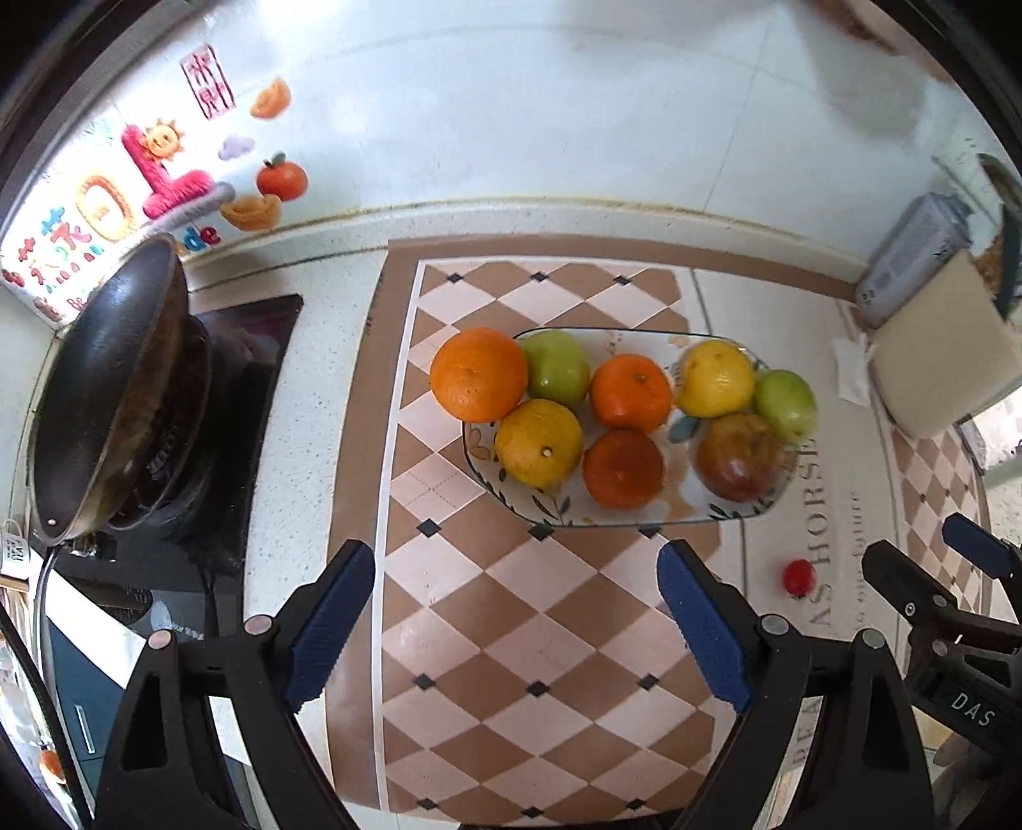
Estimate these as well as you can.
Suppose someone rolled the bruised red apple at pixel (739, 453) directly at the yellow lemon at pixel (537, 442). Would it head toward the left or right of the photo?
Left
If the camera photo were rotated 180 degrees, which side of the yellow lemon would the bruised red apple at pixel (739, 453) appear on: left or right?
Left
